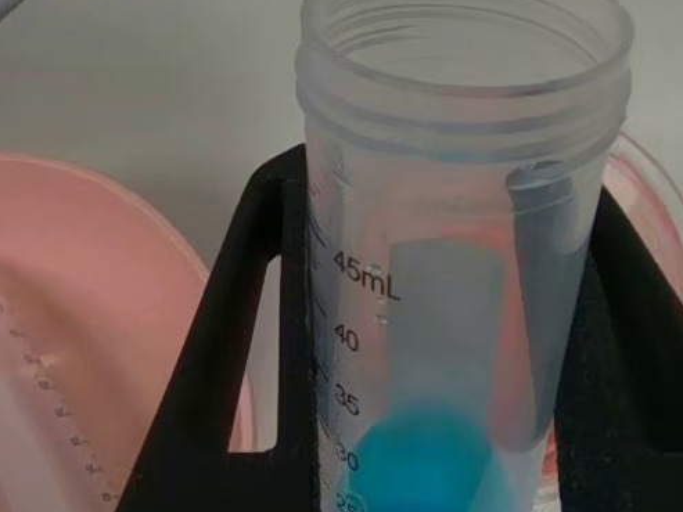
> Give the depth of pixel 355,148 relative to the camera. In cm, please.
roughly 9.0 cm
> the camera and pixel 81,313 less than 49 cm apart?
yes
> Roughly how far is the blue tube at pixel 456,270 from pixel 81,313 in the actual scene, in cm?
roughly 21.1 cm
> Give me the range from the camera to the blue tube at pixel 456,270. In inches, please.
roughly 3.6 in
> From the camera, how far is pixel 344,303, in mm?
roughly 100 mm
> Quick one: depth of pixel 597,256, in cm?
roughly 10.4 cm
